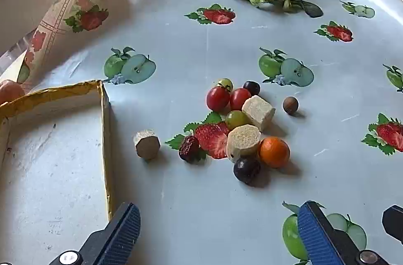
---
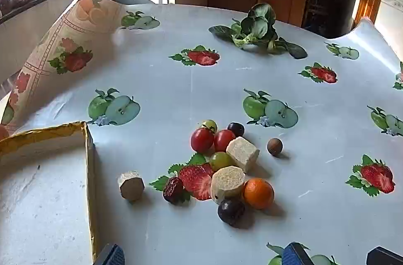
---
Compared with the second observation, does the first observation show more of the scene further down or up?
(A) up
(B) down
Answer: B
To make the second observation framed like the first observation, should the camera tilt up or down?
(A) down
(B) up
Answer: A
